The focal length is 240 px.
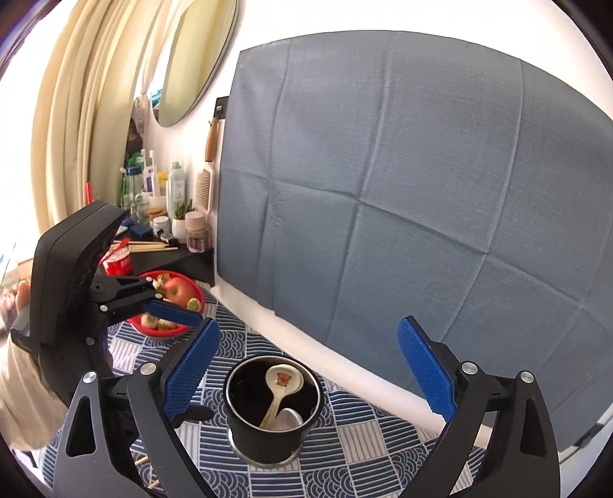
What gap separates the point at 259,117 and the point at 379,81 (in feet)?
0.843

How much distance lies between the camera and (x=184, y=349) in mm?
81

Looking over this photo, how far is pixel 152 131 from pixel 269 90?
720 mm

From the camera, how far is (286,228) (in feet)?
1.487

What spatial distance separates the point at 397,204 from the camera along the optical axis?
31.6cm

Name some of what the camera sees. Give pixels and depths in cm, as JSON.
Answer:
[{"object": "grey-blue cloth", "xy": [402, 184], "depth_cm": 30.4}, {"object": "cluttered black shelf", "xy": [164, 245], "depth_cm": 60.1}, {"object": "cup", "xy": [272, 413], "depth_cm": 24.0}]

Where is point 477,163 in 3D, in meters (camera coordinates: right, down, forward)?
(0.225, -0.120, 0.232)

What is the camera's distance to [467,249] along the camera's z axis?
0.268 m

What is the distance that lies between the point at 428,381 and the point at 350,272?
1.039 feet

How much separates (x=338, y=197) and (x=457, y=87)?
0.857 feet

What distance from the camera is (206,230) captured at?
606 mm

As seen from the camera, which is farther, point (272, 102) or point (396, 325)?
point (272, 102)

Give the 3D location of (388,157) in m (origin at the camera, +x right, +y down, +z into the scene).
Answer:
(0.119, -0.141, 0.306)

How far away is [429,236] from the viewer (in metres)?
0.299

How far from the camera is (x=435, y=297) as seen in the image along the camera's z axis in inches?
12.32

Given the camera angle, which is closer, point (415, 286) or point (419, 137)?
point (419, 137)

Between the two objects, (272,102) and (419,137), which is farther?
(272,102)

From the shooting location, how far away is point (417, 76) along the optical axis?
9.31 inches
